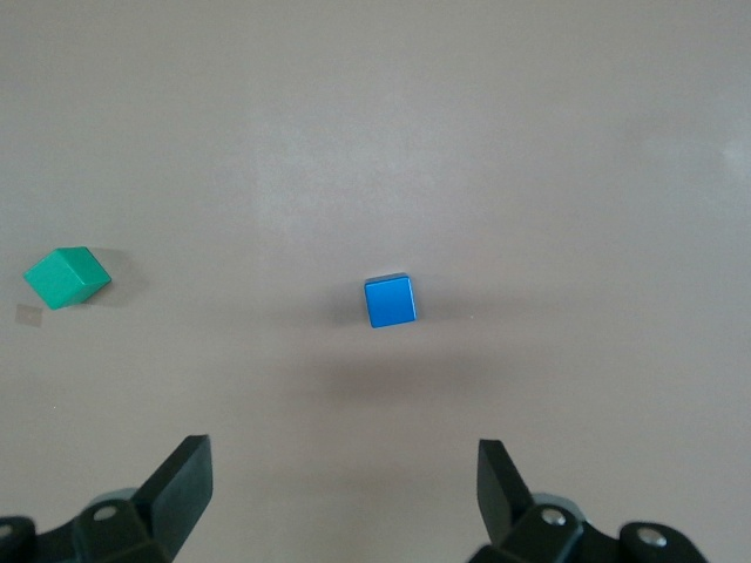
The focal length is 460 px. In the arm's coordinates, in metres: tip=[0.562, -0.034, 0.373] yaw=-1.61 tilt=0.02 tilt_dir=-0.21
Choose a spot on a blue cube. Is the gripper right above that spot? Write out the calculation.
Blue cube: at (390, 300)
Going straight down, the gripper lands at: (365, 304)
Offset right in the picture ≈ 0.028 m
Offset up in the picture ≈ 0.010 m
Picture right, in the arm's axes = (cos(yaw), sin(yaw)) = (cos(-1.61), sin(-1.61)) = (-0.039, -0.999)
Picture up, in the arm's axes = (-sin(yaw), cos(yaw)) = (0.999, -0.039)
Move = offset right × picture right + offset up × picture up = 0.028 × (-0.039, -0.999) + 0.010 × (0.999, -0.039) = (0.009, -0.028) m
Target = tip + move = (0.562, -0.034) + (0.009, -0.028) = (0.571, -0.062) m
Distance to move = √(0.009² + (-0.028)²) = 0.029 m
Lined up (within 0.02 m)? 0.029 ≥ 0.02, so no
